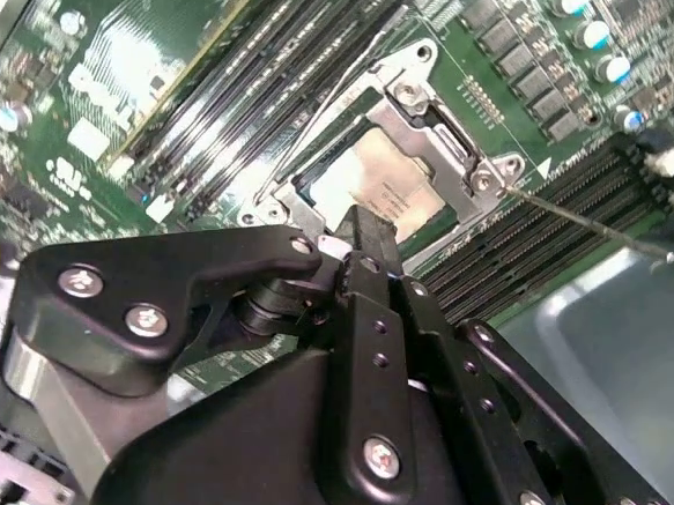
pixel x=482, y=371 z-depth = 3.9 inches
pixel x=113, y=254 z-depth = 3.2 inches
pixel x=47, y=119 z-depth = 7.0 inches
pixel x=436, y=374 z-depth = 3.9 inches
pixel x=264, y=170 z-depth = 7.3 inches
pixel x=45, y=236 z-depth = 8.0 inches
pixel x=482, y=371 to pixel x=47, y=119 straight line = 7.2 inches
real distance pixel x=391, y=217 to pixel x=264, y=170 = 2.2 inches
